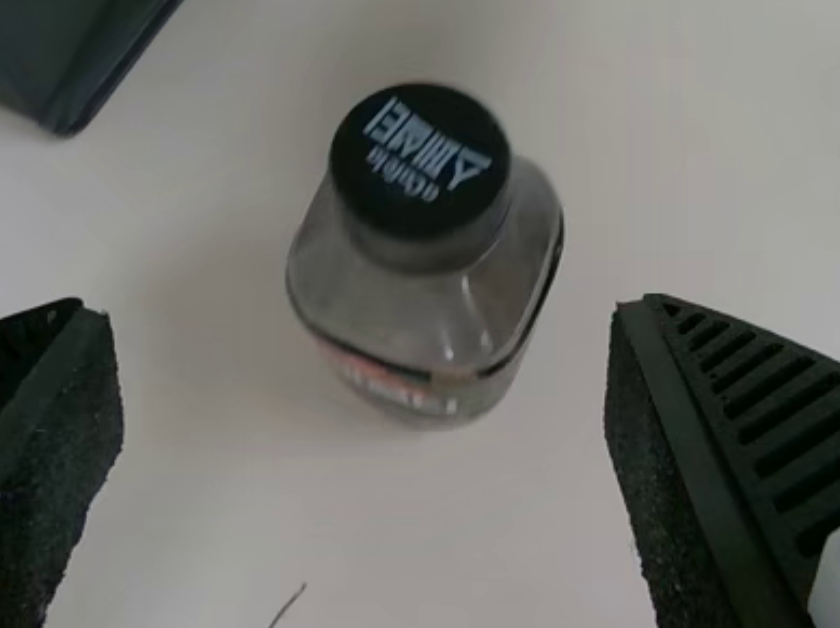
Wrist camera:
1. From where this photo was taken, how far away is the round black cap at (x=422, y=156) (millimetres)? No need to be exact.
173 millimetres.
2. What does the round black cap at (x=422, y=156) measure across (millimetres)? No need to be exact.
36 millimetres.
